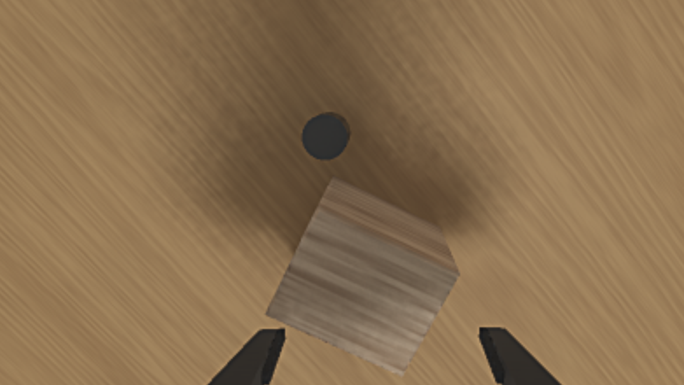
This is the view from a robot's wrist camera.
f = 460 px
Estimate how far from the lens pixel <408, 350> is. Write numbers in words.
six inches
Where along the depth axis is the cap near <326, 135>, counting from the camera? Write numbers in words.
seven inches
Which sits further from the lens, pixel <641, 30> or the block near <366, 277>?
pixel <641, 30>
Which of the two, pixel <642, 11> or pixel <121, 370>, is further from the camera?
pixel <121, 370>
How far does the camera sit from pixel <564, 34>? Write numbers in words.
seven inches
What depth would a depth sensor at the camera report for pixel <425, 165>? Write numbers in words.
eight inches
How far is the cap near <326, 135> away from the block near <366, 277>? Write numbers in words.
two inches
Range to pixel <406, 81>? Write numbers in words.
eight inches
